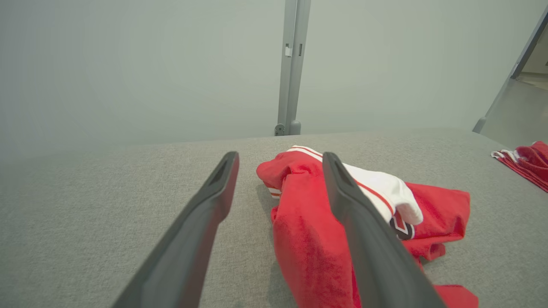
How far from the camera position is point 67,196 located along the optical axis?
0.254 m

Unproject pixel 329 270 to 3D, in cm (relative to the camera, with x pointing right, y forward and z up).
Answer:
(3.2, 11.8, -7.1)

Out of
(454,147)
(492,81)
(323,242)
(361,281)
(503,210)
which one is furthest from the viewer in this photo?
(492,81)

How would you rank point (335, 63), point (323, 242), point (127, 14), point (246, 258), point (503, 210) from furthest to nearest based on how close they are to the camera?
1. point (335, 63)
2. point (127, 14)
3. point (503, 210)
4. point (246, 258)
5. point (323, 242)

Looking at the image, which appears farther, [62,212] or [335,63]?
[335,63]

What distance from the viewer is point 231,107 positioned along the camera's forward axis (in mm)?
681

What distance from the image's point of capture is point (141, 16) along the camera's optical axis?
1.646 feet

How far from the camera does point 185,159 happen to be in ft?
1.099

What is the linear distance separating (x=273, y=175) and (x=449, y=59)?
0.936 m

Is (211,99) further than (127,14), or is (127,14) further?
(211,99)

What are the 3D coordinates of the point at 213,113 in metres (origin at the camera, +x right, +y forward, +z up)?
(-0.195, 0.677, 0.111)

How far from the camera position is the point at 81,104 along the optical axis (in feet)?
1.874

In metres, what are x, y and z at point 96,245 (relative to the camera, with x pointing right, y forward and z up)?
(-0.179, 0.203, -0.099)

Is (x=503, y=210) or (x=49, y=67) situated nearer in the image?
(x=503, y=210)

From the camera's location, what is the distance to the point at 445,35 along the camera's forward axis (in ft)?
2.337

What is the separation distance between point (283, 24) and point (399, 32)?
39.9 cm

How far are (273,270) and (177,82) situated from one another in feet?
1.906

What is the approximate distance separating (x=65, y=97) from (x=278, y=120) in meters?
0.625

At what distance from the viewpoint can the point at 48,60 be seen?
49.7cm

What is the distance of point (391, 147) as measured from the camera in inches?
16.00

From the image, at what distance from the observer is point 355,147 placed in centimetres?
39.7

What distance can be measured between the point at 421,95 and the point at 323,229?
944mm

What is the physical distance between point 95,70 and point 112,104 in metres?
0.096
